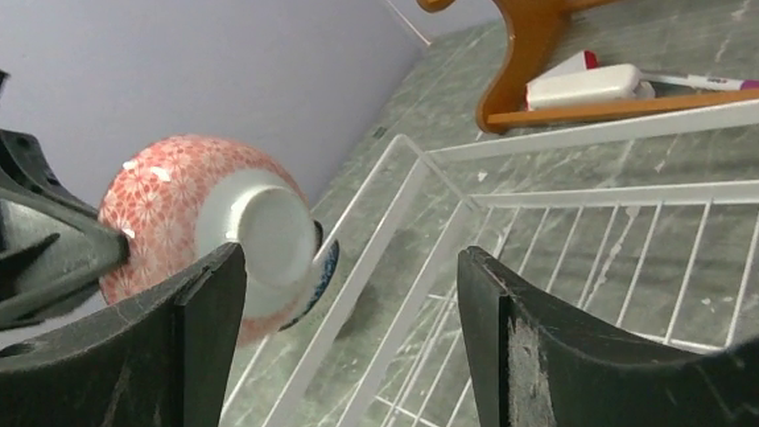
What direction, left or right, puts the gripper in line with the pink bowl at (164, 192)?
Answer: Left.
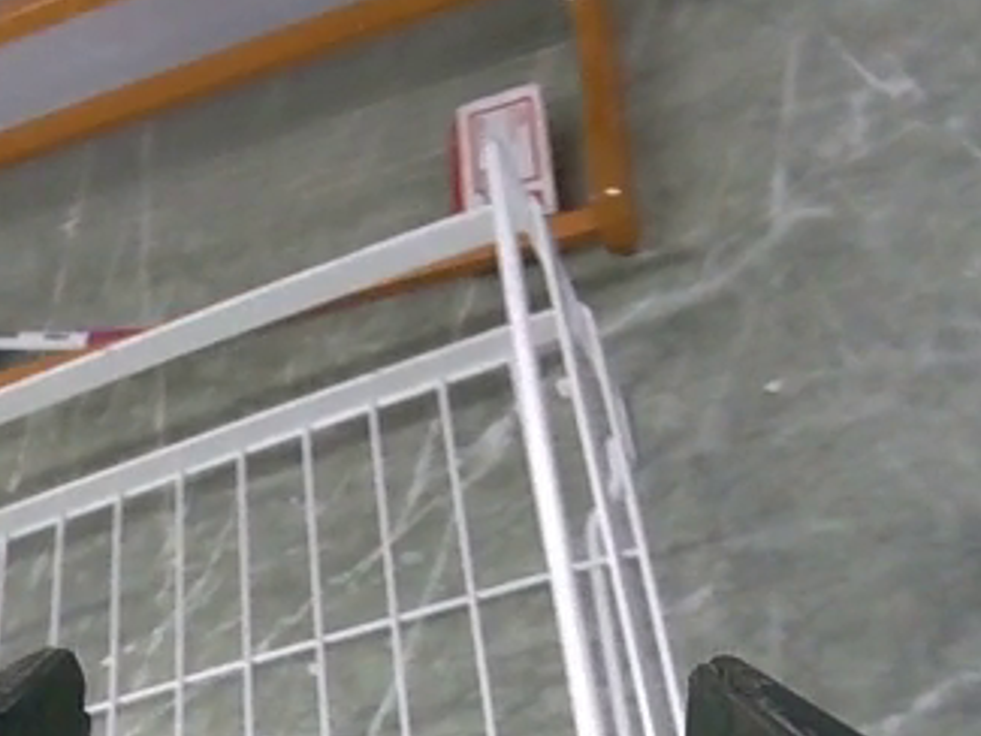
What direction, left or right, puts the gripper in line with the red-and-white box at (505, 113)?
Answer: Right.
